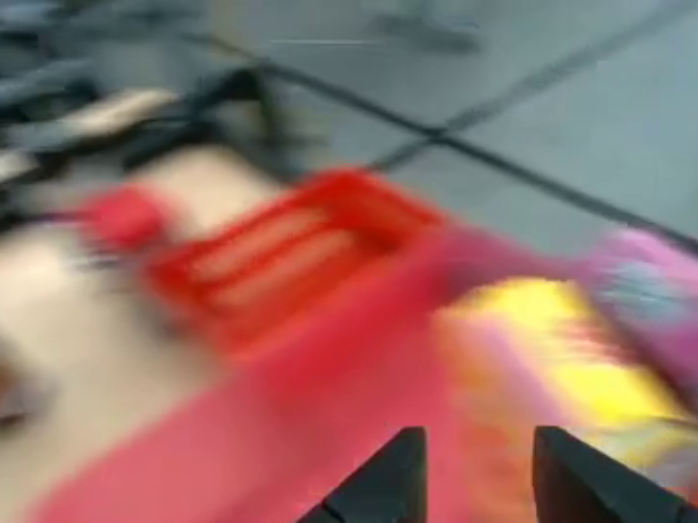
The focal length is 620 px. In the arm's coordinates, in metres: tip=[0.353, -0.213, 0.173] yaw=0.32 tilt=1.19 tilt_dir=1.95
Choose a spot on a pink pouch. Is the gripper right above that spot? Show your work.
Pink pouch: at (672, 312)
Going straight down, the gripper lands: below the picture
Error right in the picture ≈ 0.062 m
Error up in the picture ≈ 0.080 m
Picture right, in the arm's axes = (cos(yaw), sin(yaw)) = (cos(0.32), sin(0.32)) = (0.949, 0.315)
Picture up, in the arm's axes = (-sin(yaw), cos(yaw)) = (-0.315, 0.949)
Move = error right * picture right + error up * picture up = 0.062 * (0.949, 0.315) + 0.080 * (-0.315, 0.949) = (0.034, 0.095) m
Target = tip + move = (0.353, -0.213) + (0.034, 0.095) = (0.387, -0.118) m
Length of the move = sqrt(0.034^2 + 0.095^2) = 0.101 m
Lined up (within 0.02 m)? 0.101 >= 0.02, so no
